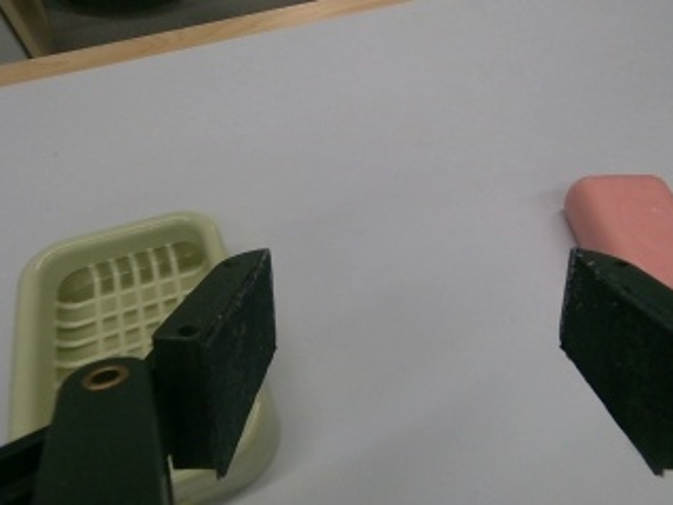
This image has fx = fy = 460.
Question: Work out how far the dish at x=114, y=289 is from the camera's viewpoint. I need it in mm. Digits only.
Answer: 219

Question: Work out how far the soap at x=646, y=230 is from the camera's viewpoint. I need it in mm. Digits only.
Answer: 218

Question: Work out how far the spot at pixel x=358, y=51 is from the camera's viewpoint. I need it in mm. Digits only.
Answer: 369

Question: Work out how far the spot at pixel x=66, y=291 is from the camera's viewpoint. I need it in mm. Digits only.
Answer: 217

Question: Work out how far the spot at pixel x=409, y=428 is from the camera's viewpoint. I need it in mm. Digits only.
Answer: 194

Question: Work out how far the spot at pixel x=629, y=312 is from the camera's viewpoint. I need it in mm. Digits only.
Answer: 74

